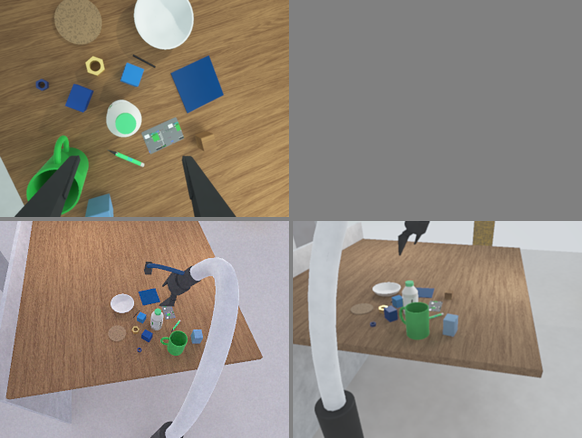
farther from camera: the nut seen at (93, 60) or the point at (274, 181)? -> Of the nut seen at (93, 60) and the point at (274, 181), the more distant from the viewpoint is the point at (274, 181).
depth of the card seen at (163, 135)
No need to be exact. -> The card seen at (163, 135) is at a depth of 40 cm.
Give me the range from the camera to the mug seen at (55, 166). No need to be exact. -> The z-distance from the camera to the mug seen at (55, 166) is 28 cm.
